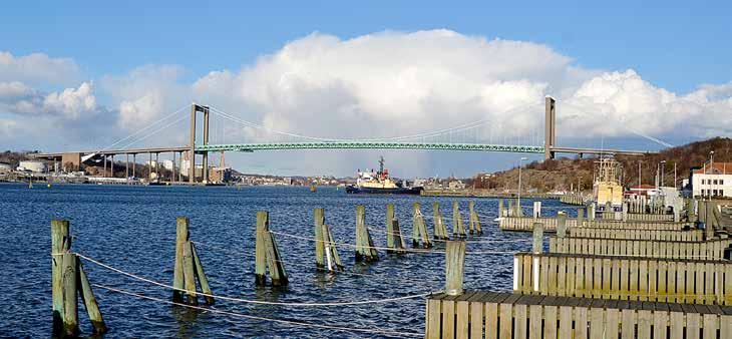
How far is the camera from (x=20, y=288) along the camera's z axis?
20.0 metres

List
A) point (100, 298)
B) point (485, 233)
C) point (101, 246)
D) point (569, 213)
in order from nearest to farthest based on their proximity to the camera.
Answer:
point (100, 298), point (101, 246), point (485, 233), point (569, 213)

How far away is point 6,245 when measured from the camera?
31203mm

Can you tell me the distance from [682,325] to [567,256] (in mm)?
4064

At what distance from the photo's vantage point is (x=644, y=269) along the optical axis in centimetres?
1223

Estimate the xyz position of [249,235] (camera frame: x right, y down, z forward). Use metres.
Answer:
(-5.73, 3.22, 39.69)

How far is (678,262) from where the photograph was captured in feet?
40.3

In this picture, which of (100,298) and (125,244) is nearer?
(100,298)

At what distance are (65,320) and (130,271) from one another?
10.5 meters

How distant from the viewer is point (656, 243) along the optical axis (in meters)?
16.2

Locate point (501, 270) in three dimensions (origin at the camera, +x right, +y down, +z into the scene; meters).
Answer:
(4.20, 3.11, 25.00)

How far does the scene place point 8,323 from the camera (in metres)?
15.9

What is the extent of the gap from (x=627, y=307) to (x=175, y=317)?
10242mm

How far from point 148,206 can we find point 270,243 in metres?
60.2

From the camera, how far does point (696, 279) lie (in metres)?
12.1

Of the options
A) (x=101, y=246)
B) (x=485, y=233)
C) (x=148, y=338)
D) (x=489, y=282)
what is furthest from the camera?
(x=485, y=233)

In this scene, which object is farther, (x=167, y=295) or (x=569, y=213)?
(x=569, y=213)

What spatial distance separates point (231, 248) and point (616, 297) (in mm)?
21909

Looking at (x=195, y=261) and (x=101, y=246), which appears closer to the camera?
(x=195, y=261)

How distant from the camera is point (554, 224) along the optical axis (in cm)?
3991

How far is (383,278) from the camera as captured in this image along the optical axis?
23.5 meters

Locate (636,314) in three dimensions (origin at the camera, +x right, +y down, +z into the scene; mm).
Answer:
(2923, 1567, 8750)

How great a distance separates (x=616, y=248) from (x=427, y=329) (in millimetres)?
8266
